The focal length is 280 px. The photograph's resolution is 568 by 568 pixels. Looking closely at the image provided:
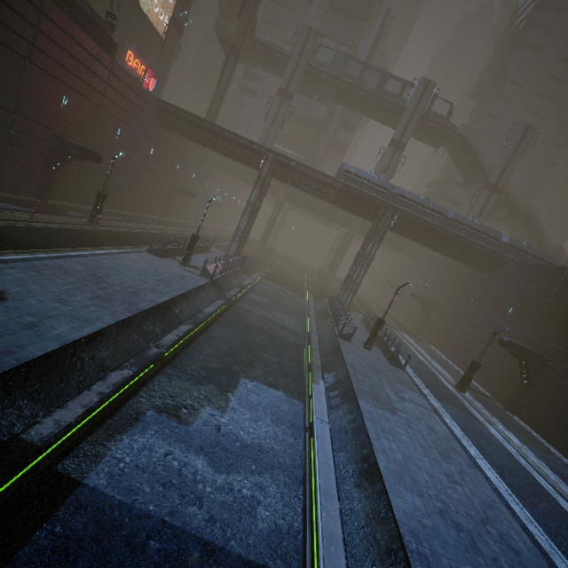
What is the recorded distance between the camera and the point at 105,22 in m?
21.5

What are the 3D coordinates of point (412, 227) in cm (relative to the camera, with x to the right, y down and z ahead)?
(1319, -580, 2922)

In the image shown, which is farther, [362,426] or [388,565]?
[362,426]

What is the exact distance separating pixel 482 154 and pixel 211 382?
46.6 metres

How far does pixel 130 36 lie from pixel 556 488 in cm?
5498

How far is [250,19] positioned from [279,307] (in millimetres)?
33838

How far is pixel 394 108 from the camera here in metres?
39.2

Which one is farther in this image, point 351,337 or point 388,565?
point 351,337

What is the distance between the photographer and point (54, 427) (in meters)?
6.09

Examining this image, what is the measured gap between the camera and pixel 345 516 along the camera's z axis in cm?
780

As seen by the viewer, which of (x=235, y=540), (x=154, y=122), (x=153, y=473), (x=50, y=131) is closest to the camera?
(x=235, y=540)

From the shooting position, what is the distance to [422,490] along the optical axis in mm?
8719

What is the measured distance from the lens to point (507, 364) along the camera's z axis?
2377 cm

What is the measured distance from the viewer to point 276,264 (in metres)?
52.9

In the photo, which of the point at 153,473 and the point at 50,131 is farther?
the point at 50,131

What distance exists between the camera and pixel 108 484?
20.3 ft

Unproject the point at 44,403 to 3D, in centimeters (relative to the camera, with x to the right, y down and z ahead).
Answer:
(-595, 297, 706)

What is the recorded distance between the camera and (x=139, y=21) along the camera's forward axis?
35.2m

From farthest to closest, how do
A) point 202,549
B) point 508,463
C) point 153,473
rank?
point 508,463, point 153,473, point 202,549

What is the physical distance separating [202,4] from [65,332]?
81141mm

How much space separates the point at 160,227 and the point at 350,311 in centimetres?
2364

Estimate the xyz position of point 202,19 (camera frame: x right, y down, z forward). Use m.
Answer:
(-17.48, -57.02, 61.12)

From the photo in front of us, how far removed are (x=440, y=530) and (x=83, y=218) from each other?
26.5m
